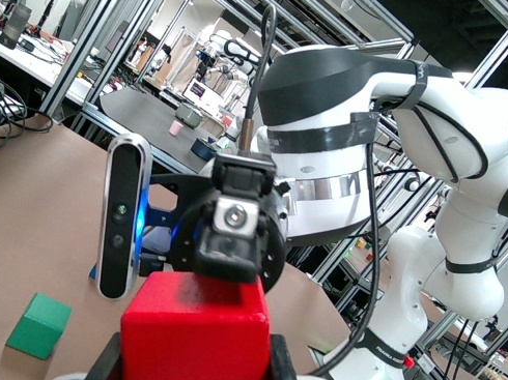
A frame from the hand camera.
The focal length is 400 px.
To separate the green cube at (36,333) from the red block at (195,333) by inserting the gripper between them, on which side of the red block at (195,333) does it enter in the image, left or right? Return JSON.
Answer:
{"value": "left"}
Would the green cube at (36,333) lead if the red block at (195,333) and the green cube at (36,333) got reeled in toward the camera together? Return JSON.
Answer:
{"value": "no"}
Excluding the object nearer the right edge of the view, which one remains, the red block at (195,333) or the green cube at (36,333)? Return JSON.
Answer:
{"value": "the green cube"}
